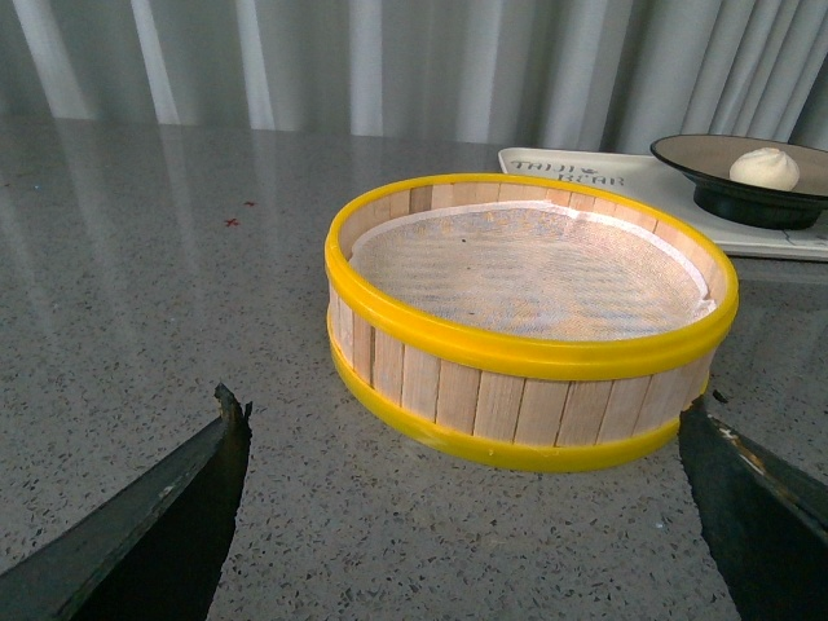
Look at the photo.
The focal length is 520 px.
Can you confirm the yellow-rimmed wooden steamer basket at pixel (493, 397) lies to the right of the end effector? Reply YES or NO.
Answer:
YES
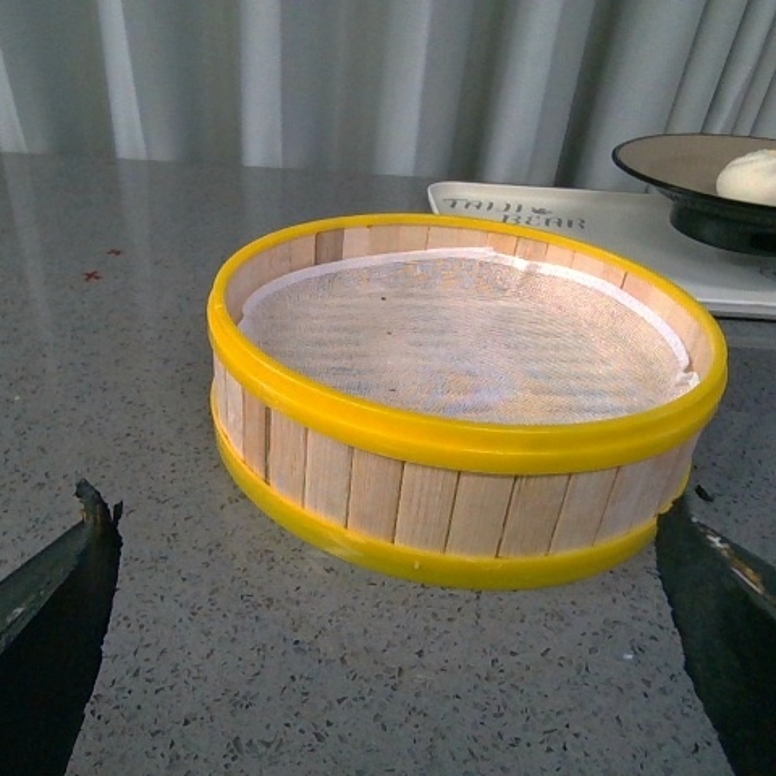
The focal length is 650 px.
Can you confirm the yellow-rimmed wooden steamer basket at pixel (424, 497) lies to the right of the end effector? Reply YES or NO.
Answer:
YES
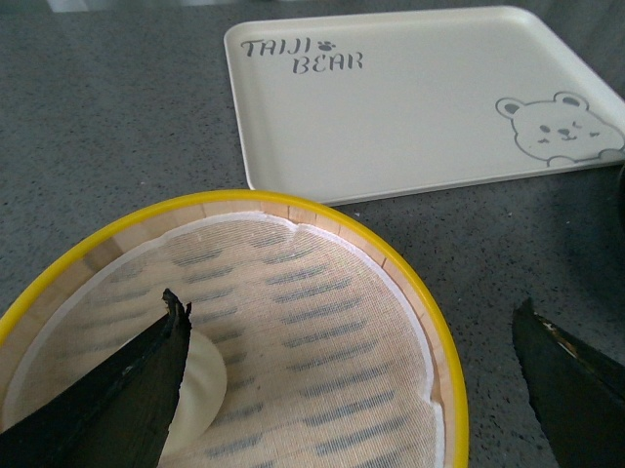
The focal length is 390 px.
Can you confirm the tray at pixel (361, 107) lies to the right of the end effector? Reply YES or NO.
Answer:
YES
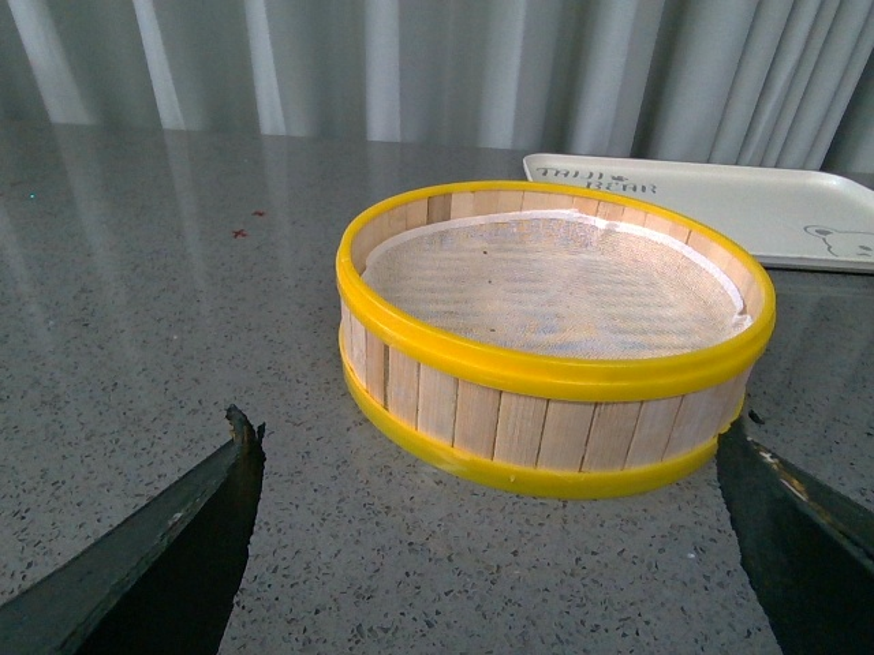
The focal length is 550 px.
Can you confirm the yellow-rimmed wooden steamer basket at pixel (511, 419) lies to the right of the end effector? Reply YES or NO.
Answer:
YES
